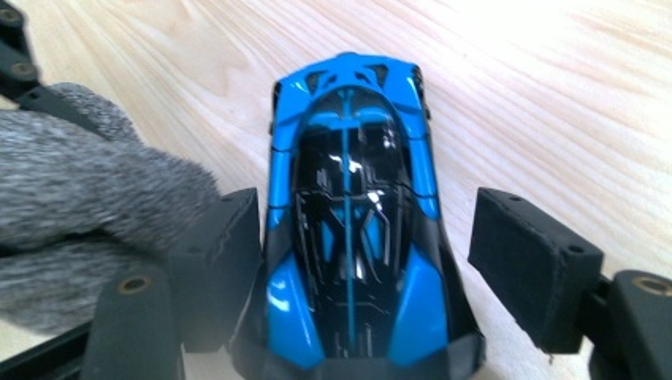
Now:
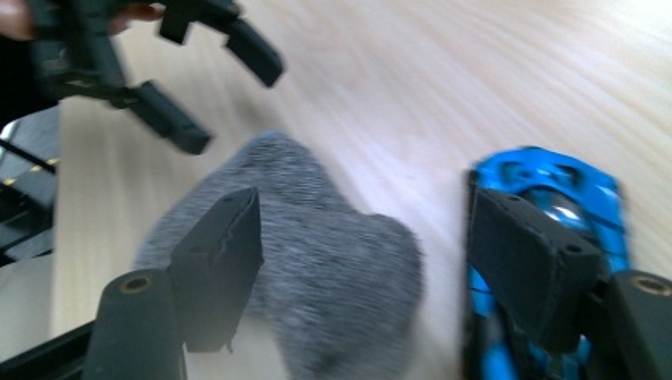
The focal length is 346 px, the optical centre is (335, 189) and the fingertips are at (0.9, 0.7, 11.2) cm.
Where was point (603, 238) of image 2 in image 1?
[407, 125]
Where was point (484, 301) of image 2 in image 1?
[276, 216]
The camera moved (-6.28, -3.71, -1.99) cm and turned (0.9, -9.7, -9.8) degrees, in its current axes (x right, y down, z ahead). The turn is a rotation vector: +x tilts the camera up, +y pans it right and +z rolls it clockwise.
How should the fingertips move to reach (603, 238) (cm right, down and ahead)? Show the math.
Match in image 1: (407, 125)
Lens distortion: small
Without the rotation = (407, 125) rotated by (-0.9, 9.7, 9.8) degrees = (481, 146)
Disparity in x = 481 - 603 = -122 px
Pixels from centre = 481 - 335 = 146 px
Depth = (focal length * move right - pixels from centre * move ahead) / disparity = (346 * (-6.28) - 146 * (-1.99)) / (-122) = (-2172.88 - (-290.54)) / (-122) = -1882.34 / (-122) = 15.4 cm
Right of the camera ≈ 12.1 cm
Down from the camera ≈ 2.2 cm
Offset = (right, down, depth) - fingertips = (12.1, 2.2, 15.4) - (0.9, 0.7, 11.2) = (11.2, 1.5, 4.2) cm
If I closed now, would that point be between the fingertips? no
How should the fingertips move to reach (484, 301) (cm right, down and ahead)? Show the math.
Match in image 1: (276, 216)
Lens distortion: small
Without the rotation = (276, 216) rotated by (-0.9, 9.7, 9.8) degrees = (331, 216)
Disparity in x = 331 - 484 = -153 px
Pixels from centre = 331 - 335 = -4 px
Depth = (focal length * move right - pixels from centre * move ahead) / disparity = (346 * (-6.28) - (-4) * (-1.99)) / (-153) = (-2172.88 - 7.96) / (-153) = -2180.84 / (-153) = 14.3 cm
Right of the camera = (x - centre x) * depth / focal length = (484 - 335) * 14.3 / 346 = 6.2 cm
Down from the camera = (y - centre y) * depth / focal length = (301 - 189) * 14.3 / 346 = 4.6 cm
Offset = (right, down, depth) - fingertips = (6.2, 4.6, 14.3) - (0.9, 0.7, 11.2) = (5.3, 3.9, 3.1) cm
If I closed now, would that point be between the fingertips? no
